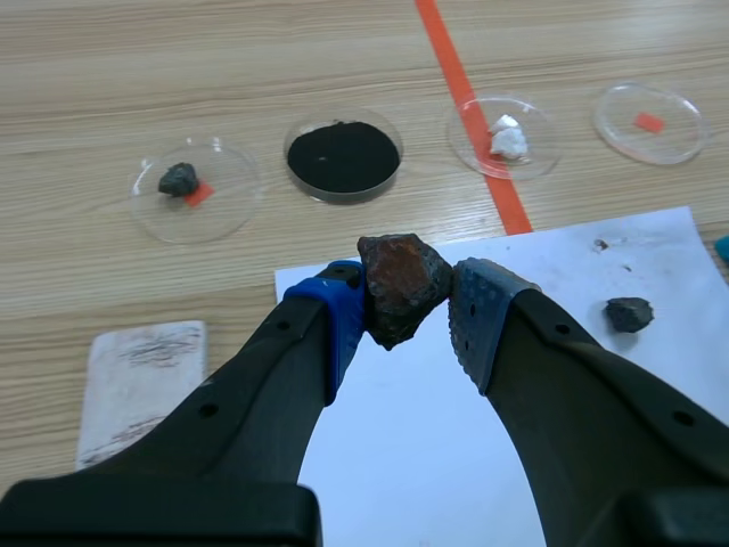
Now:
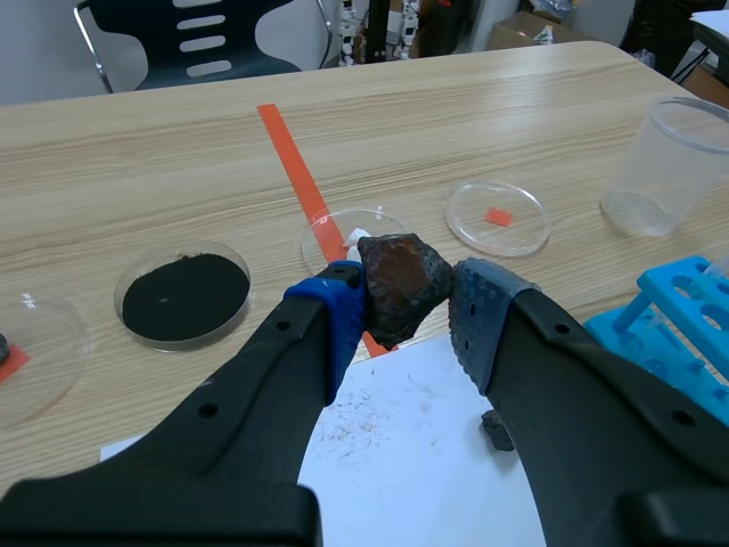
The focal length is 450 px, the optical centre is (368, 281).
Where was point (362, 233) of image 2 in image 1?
[509, 120]
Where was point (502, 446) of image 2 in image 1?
[625, 327]
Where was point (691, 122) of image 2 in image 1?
out of view
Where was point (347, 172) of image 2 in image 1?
[496, 60]
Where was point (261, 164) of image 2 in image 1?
[410, 43]
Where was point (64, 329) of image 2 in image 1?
[239, 172]
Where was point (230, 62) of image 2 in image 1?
out of view
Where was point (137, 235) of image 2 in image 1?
[296, 97]
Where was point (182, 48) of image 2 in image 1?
out of view
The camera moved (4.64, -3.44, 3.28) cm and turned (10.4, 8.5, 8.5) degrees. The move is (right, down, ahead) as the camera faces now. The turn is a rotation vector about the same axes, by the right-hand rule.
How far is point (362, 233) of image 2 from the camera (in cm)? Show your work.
Match in image 1: (509, 120)
Lens distortion: small
Corrected for the turn = (509, 120) rotated by (-10.4, -8.5, -8.5) degrees = (416, 198)
Disparity in x = 416 - 362 = 54 px
Pixels from centre = 416 - 368 = 48 px
Depth = (focal length × move right - pixels from centre × move ahead) / disparity = (450 × 4.64 - 48 × 3.28) / 54 = (2088 - 157.44) / 54 = 1930.56 / 54 = 35.8 cm
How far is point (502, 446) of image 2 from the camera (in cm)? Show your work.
Match in image 1: (625, 327)
Lens distortion: small
Corrected for the turn = (625, 327) rotated by (-10.4, -8.5, -8.5) degrees = (558, 373)
Disparity in y = 373 - 446 = -73 px
Pixels from centre = 373 - 281 = 92 px
Depth = (focal length × move down - pixels from centre × move ahead) / disparity = (450 × (-3.44) - 92 × 3.28) / (-73) = (-1548 - 301.76) / (-73) = -1849.76 / (-73) = 25.3 cm
